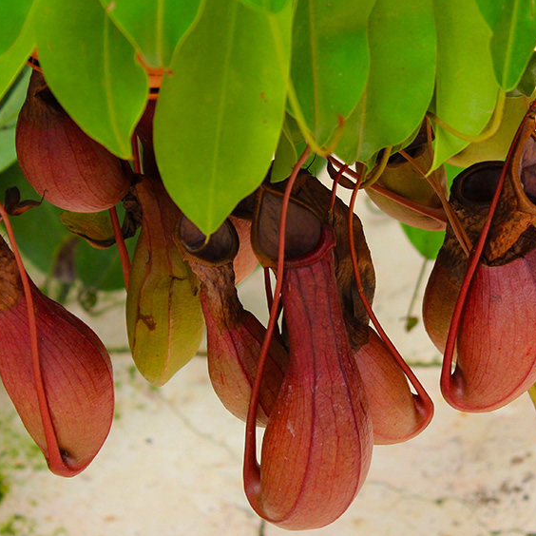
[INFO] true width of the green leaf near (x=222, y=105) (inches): 1.7
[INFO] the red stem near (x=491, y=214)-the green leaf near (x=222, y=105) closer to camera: green leaf
